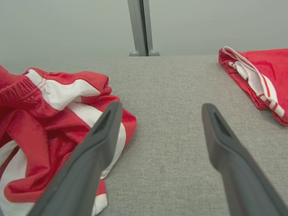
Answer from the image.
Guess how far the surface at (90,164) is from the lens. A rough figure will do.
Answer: ~72 mm
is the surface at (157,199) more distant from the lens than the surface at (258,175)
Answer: yes
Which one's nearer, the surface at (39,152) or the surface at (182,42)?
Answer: the surface at (39,152)
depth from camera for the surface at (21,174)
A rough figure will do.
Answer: ~199 mm
